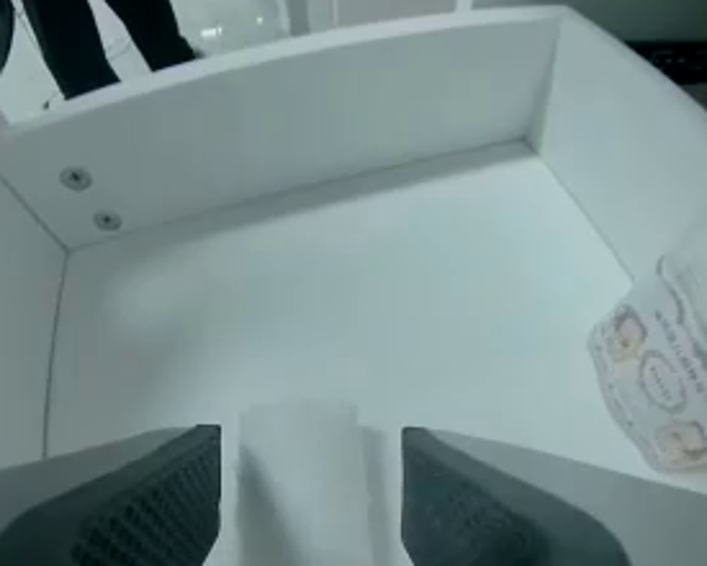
What's the camera's distance to the open white drawer at (278, 129)?
A. 0.083 m
B. 0.163 m
B.
Could you work out the distance between the open white drawer at (278, 129) and the spot at pixel (533, 29)?
A. 0.132 m
B. 0.064 m
A.
I want to know how far the spot at pixel (361, 369) is from the camera.
A. 0.111 m
B. 0.163 m
C. 0.353 m
D. 0.240 m
B.
Where along the depth axis is the spot at pixel (533, 29), counting from the camera?
A. 0.155 m
B. 0.241 m
A.
